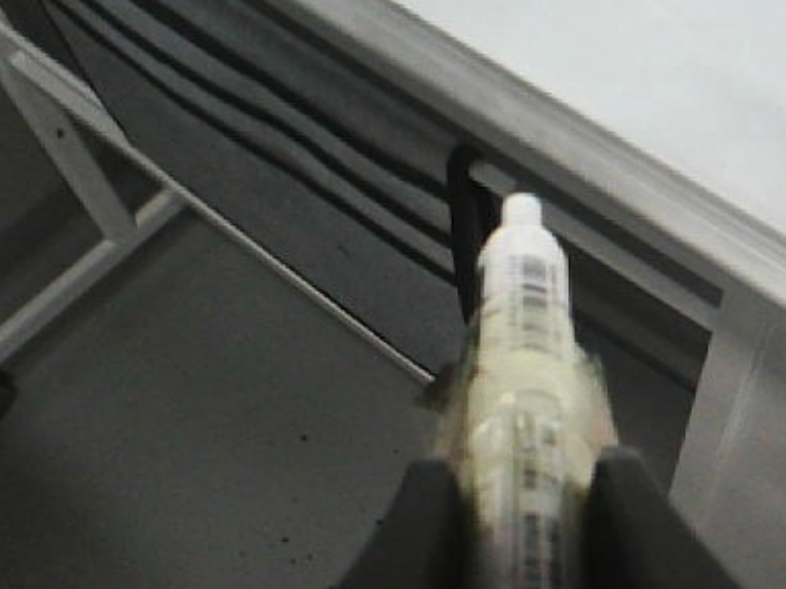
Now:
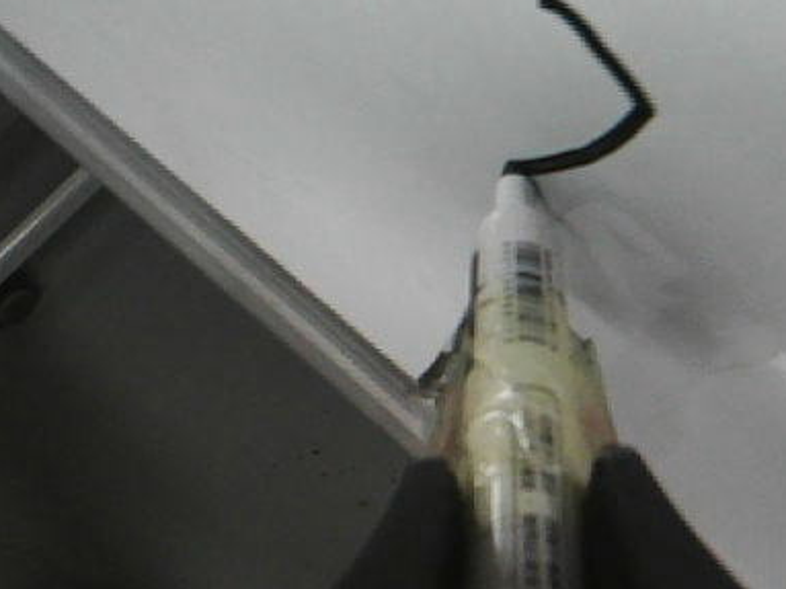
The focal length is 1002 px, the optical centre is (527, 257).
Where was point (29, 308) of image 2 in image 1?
[6, 407]
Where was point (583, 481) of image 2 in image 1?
on the gripper
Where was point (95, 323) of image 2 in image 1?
[71, 420]
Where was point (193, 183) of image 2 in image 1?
out of view
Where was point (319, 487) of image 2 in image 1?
[287, 573]
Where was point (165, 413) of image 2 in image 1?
[135, 505]
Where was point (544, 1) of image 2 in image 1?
out of view
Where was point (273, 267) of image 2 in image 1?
[407, 19]
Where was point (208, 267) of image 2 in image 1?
[355, 31]
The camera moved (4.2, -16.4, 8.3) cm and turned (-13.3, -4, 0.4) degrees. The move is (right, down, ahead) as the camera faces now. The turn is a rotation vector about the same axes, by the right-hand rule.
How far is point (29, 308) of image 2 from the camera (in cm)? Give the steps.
In image 1: (6, 407)
Lens distortion: small
Without the rotation = (6, 407) rotated by (13.3, 4, -0.4) degrees = (96, 175)
Disparity in y = 175 - 308 = -133 px
Pixels from centre = 175 - 257 = -82 px
Depth = (focal length · move down - pixels from centre · move ahead) / disparity = (1002 · (-16.4) - (-82) · 8.3) / (-133) = (-16432.8 - (-680.6)) / (-133) = -15752.2 / (-133) = 118.4 cm
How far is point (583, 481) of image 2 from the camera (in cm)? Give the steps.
In image 1: it moves with the camera, so can't triangulate
Estimated depth ≈ 11.1 cm
